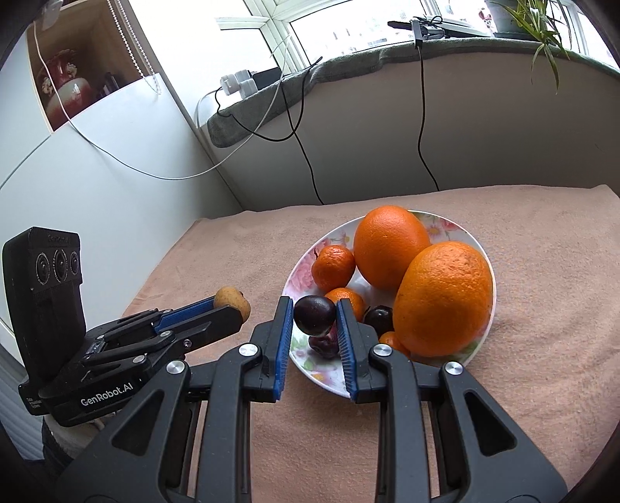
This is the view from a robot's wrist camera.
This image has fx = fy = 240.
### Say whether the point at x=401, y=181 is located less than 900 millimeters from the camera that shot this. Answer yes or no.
yes

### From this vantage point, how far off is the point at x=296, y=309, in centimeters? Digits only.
12.2

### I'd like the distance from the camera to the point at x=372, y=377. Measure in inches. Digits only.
2.7

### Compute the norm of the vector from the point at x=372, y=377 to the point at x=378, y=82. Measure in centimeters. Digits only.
39.7

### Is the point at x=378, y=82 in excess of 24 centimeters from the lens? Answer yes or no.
yes

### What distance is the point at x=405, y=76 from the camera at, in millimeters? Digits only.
284

